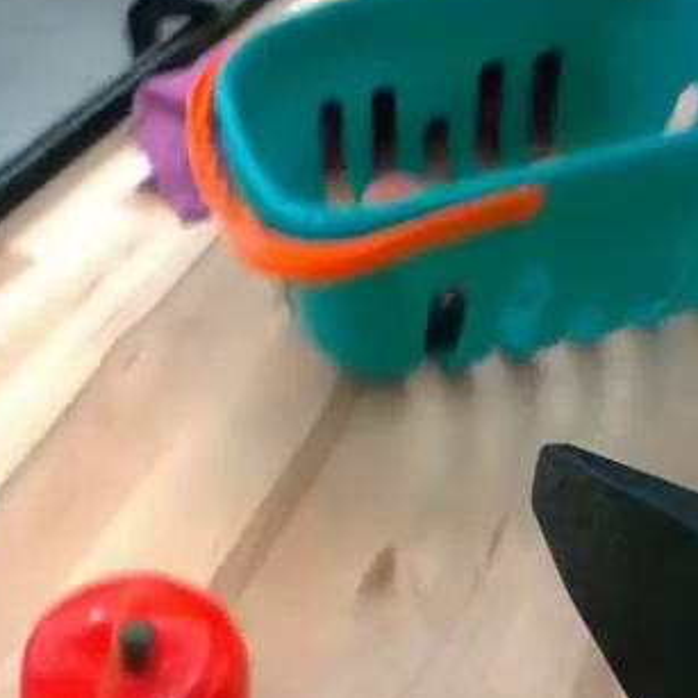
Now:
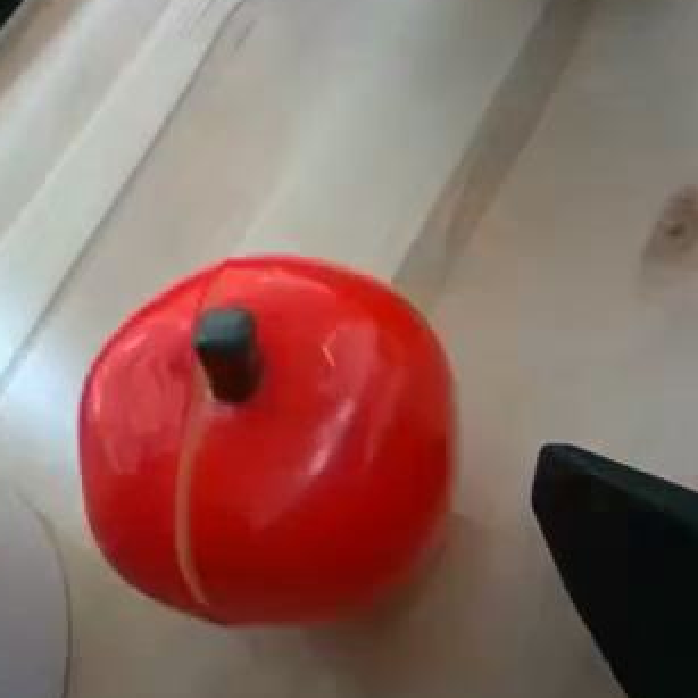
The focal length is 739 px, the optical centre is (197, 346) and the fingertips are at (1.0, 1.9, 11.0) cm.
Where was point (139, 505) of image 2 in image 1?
out of view
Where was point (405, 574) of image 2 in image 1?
out of view
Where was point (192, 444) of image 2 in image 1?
[104, 692]
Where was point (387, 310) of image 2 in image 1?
[224, 623]
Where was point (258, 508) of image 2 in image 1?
out of view
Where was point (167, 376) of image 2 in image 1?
[90, 647]
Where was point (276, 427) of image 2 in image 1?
[155, 691]
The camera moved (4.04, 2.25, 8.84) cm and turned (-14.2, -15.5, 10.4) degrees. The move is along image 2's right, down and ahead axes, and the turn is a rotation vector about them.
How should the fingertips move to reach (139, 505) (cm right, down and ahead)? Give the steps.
In image 1: out of view, so can't triangulate
Estimated depth ≈ 10.5 cm
Right of the camera = (x − centre x) × depth / focal length = (139 − 197) × 10.5 / 739 = -0.8 cm
Down from the camera = (y − centre y) × depth / focal length = (505 − 346) × 10.5 / 739 = 2.3 cm
Offset = (right, down, depth) − fingertips = (-0.8, 2.3, 10.5) − (1.0, 1.9, 11.0) = (-1.8, 0.4, -0.5) cm
Between the fingers? yes
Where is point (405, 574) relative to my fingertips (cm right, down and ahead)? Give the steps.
In image 1: out of view, so can't triangulate
Estimated depth ≈ 10.3 cm
Right of the camera = (x − centre x) × depth / focal length = (405 − 197) × 10.3 / 739 = 2.9 cm
Down from the camera = (y − centre y) × depth / focal length = (574 − 346) × 10.3 / 739 = 3.2 cm
Offset = (right, down, depth) − fingertips = (2.9, 3.2, 10.3) − (1.0, 1.9, 11.0) = (1.9, 1.3, -0.7) cm
Between the fingers? yes
